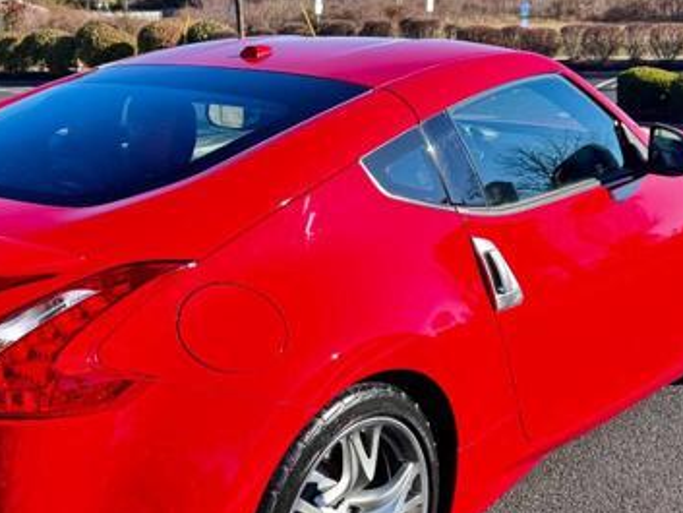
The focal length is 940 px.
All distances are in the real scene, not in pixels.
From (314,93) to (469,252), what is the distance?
0.61 metres

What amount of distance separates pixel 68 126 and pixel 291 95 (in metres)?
0.65

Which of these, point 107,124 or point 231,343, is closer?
point 231,343

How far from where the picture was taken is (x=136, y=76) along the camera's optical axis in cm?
303

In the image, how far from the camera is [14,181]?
231 cm

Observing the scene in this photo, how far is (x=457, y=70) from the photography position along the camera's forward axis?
9.21 ft

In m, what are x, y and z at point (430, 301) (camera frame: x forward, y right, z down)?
(2.29, 0.21, 0.11)

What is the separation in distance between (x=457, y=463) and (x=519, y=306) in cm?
45

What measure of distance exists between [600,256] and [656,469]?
100cm

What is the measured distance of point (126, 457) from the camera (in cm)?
173

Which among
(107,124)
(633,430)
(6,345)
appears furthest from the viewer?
(633,430)

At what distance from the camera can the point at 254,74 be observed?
2.83m

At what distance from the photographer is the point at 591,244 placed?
289cm

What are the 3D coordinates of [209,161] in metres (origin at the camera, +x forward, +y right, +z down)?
(2.27, -0.32, -0.23)

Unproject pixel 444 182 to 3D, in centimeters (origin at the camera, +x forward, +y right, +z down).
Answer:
(252, 27, -19)

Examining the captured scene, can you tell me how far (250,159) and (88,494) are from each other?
885 mm

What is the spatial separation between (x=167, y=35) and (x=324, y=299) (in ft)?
102

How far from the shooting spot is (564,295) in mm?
2754

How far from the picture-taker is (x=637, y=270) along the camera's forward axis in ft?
10.1

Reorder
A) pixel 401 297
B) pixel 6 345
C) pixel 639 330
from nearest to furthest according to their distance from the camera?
pixel 6 345 → pixel 401 297 → pixel 639 330

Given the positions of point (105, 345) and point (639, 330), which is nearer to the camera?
point (105, 345)

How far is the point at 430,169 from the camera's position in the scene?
2.51 metres

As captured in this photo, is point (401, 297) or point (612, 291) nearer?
point (401, 297)
